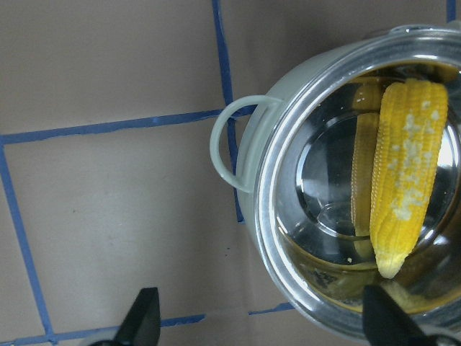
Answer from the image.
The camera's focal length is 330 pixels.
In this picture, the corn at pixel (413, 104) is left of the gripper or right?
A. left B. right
B
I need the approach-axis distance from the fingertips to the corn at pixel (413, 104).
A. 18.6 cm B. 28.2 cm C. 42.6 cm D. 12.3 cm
D
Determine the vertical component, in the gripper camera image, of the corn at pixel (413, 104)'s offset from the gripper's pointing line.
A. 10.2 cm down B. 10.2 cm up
B
